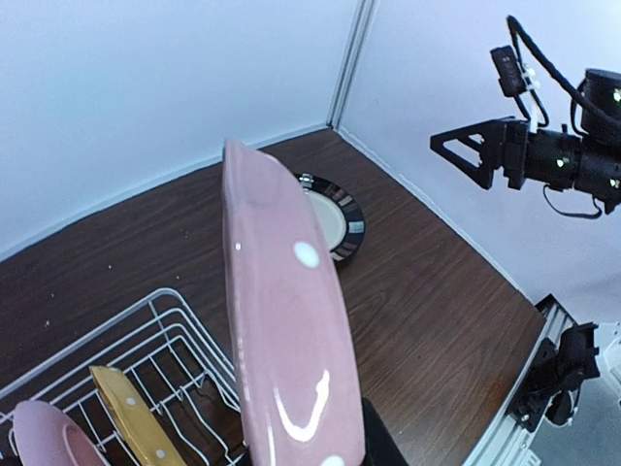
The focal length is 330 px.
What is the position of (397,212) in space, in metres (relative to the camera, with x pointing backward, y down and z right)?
(-0.663, -0.064, 0.163)

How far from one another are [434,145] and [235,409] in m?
0.387

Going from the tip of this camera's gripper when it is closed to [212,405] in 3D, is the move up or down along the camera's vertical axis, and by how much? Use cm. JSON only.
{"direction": "down", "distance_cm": 15.2}

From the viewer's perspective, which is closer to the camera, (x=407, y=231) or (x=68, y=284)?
(x=68, y=284)

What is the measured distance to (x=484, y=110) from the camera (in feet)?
1.825

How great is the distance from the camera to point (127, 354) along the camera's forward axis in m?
0.376

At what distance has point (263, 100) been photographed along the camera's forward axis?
658 millimetres

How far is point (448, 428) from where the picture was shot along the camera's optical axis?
396 millimetres

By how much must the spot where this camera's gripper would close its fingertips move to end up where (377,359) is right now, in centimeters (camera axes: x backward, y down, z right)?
(-35.8, 11.7, 8.5)

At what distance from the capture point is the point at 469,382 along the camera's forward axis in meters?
0.449

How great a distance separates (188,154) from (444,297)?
1.868ft

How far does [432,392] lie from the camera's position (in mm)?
431

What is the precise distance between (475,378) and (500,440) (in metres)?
0.113

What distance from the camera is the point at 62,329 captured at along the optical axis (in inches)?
14.46

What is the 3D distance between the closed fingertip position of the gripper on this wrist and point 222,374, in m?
0.346

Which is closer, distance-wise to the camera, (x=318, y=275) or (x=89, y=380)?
(x=318, y=275)

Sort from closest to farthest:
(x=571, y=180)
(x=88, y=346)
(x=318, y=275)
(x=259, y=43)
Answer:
(x=318, y=275) < (x=571, y=180) < (x=88, y=346) < (x=259, y=43)

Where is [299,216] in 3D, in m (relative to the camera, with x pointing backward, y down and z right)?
(-0.075, -0.006, -0.004)

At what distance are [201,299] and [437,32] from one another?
668 millimetres

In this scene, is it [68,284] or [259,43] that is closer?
[68,284]

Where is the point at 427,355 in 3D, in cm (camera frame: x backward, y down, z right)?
(-46.9, 17.5, 16.9)

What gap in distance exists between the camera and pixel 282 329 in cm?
5.9

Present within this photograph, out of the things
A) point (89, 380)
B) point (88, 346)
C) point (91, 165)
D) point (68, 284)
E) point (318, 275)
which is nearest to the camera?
point (318, 275)

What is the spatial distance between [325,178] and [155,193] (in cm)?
34.9

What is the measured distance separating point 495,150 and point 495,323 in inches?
15.55

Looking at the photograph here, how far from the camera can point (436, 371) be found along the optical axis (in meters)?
0.454

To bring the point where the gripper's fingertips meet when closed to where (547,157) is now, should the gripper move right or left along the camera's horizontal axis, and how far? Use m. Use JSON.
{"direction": "right", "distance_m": 0.219}
